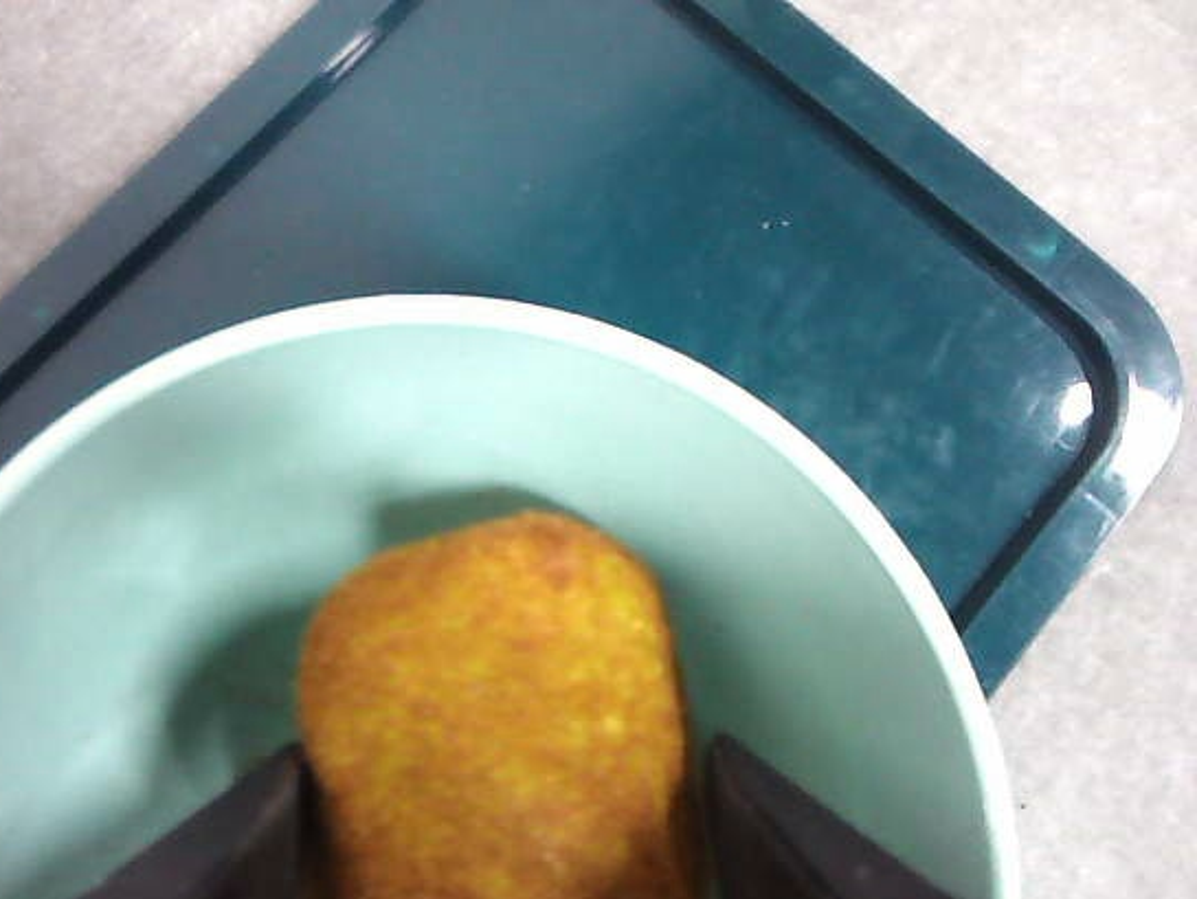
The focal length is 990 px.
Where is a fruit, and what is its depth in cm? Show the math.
Location: (495, 770)
Endpoints: (315, 782), (688, 782)
Size in pixels = 688 - 315 = 373 px
Real size ≈ 4.3 cm
Depth = focal length × real size / size in pixels = 990 × 4.3 / 373 = 11.4 cm
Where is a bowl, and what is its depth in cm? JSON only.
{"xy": [80, 662], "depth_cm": 13.3}
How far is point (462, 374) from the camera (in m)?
0.123
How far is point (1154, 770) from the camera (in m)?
0.168
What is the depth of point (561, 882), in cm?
10.7
